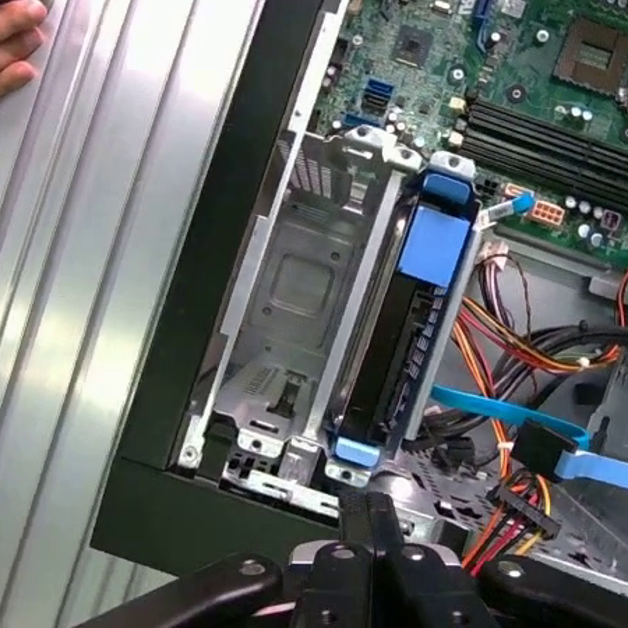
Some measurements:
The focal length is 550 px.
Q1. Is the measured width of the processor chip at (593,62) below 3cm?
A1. no

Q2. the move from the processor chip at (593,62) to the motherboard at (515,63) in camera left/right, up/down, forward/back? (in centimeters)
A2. left 4.9cm; down 0.1cm; forward 0.1cm

